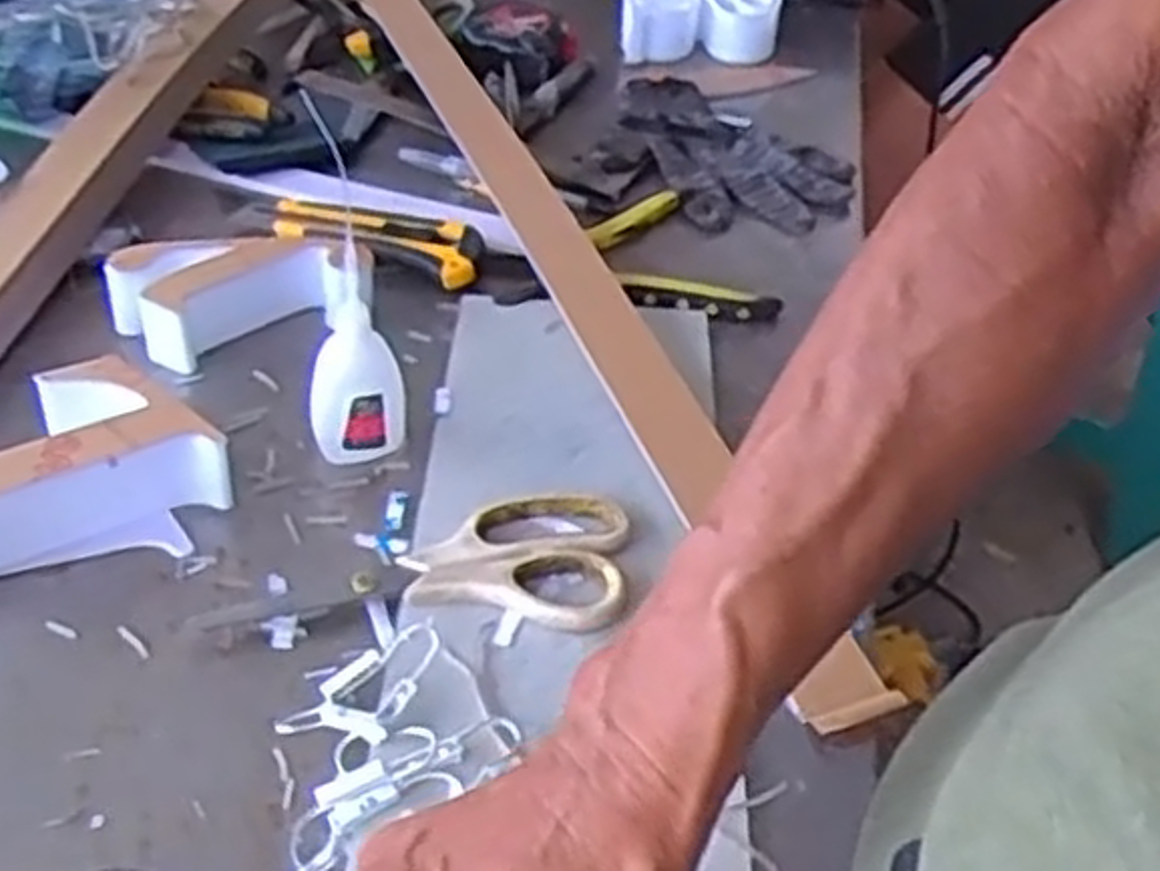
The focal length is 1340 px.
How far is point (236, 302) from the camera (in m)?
0.709
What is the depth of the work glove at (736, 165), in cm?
91.8
